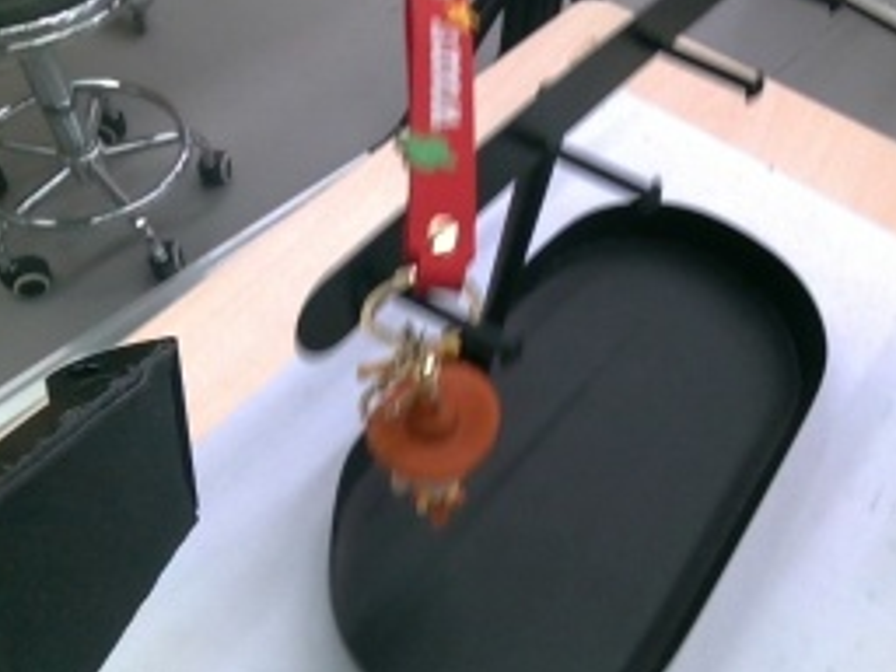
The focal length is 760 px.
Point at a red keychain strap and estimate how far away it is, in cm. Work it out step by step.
Position in the image: (435, 5)
Endpoints: (407, 126), (470, 126)
Apparent size = 470 - 407 = 63 px
Real size: about 1.6 cm
Distance = focal length * real size / apparent size = 760 * 1.6 / 63 = 19.3 cm
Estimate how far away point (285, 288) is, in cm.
42.6
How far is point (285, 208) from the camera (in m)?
1.314
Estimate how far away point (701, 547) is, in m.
0.341
